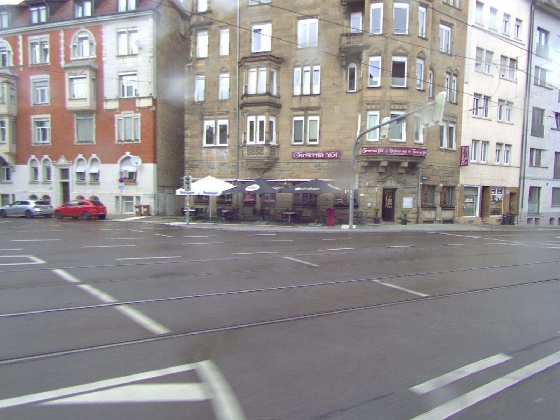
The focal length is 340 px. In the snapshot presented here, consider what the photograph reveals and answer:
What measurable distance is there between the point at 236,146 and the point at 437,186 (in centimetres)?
1581

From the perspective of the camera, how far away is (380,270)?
8002mm

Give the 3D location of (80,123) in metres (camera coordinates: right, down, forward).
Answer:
(-17.95, -7.49, 30.86)

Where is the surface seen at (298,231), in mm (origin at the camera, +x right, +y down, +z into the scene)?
(895, 1053, 17229)

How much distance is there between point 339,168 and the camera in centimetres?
2502

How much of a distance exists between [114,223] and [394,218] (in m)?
23.5

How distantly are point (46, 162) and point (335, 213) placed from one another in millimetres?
27462

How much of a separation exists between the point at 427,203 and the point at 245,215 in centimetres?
1399

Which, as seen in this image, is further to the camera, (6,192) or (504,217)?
(6,192)

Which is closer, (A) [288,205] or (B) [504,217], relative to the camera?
(A) [288,205]

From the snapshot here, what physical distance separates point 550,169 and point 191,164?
113ft

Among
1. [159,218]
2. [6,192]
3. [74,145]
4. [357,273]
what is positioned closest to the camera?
[357,273]

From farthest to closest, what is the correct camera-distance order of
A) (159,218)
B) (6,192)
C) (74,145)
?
(6,192) > (74,145) > (159,218)

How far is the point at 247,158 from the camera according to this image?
26.0 metres

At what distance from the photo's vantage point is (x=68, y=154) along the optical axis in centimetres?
3112

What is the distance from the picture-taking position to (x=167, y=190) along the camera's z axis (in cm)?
3125

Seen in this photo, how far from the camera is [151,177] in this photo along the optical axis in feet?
95.6

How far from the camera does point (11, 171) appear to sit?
33.3 meters

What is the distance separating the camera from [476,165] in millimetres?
28707

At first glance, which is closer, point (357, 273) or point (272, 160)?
point (357, 273)

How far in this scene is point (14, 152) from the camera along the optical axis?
3274 cm

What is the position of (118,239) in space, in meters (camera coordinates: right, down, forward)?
(-5.51, 0.97, 11.72)

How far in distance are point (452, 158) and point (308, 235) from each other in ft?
57.6
